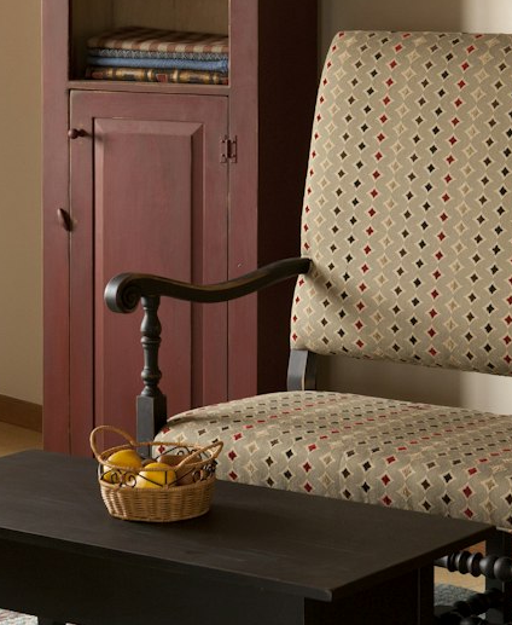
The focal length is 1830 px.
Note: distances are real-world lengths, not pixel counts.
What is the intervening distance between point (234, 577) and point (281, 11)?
6.78 feet

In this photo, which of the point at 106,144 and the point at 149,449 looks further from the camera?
the point at 106,144

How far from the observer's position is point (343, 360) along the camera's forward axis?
15.2 ft

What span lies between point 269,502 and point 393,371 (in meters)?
1.49

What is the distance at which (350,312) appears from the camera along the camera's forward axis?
4018 millimetres

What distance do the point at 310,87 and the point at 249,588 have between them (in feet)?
6.60

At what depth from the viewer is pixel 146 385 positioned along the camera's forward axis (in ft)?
12.4

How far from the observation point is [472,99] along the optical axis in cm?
387

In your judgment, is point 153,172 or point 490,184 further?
point 153,172

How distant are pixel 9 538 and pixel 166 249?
1.71 meters

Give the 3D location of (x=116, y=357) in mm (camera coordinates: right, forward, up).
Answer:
(-356, 4701, -114)

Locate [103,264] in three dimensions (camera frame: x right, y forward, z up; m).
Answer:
(-0.39, 4.68, 0.12)

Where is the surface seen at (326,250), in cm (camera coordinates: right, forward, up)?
(16, 405, 14)

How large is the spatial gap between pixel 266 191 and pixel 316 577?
6.18 feet

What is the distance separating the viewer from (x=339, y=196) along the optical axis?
4.04 metres

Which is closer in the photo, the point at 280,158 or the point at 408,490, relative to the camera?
the point at 408,490

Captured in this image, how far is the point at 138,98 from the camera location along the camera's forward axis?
4.55m

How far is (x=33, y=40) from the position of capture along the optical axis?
221 inches

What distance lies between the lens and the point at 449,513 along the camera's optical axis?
10.9ft

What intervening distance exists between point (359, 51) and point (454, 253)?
528mm

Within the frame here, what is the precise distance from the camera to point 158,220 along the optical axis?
4.56 meters
